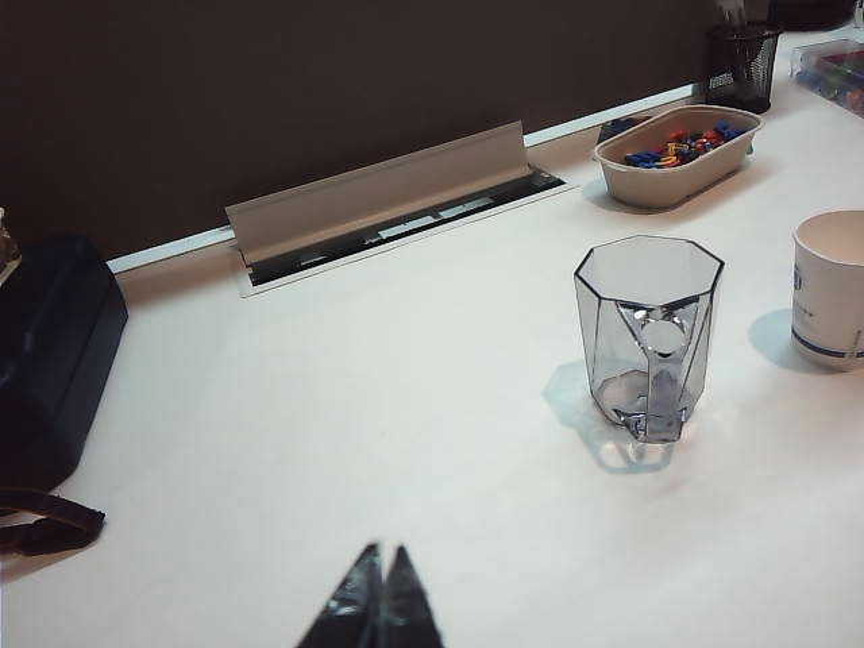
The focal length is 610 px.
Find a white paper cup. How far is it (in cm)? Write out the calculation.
Location: (829, 239)
Edges: (828, 213), (828, 365)
Span in pixels = 365 - 213 = 152 px
Real span ≈ 9.9 cm
Distance = focal length · real span / span in pixels = 610 · 9.9 / 152 = 39.7 cm
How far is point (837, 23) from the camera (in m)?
1.031
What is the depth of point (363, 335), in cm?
51.9
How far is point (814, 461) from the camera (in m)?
0.347
